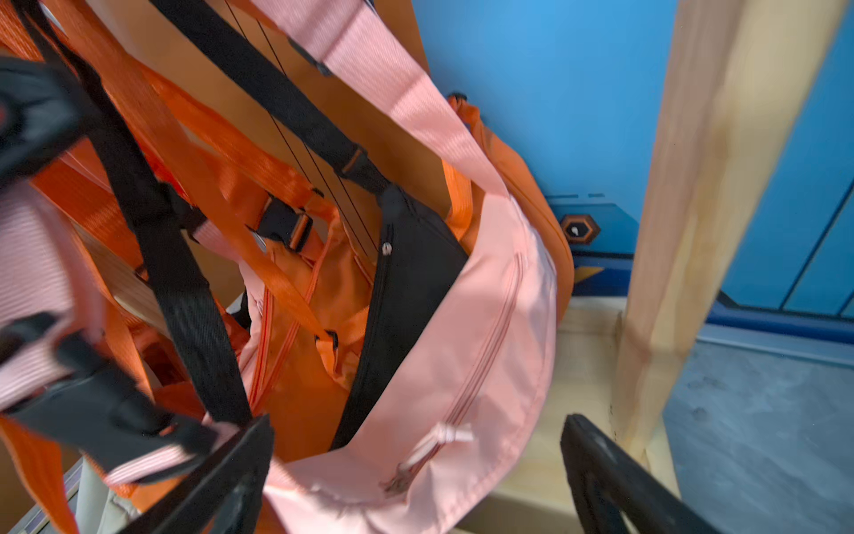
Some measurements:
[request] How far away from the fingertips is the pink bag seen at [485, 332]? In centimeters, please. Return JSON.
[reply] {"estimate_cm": 14.2}
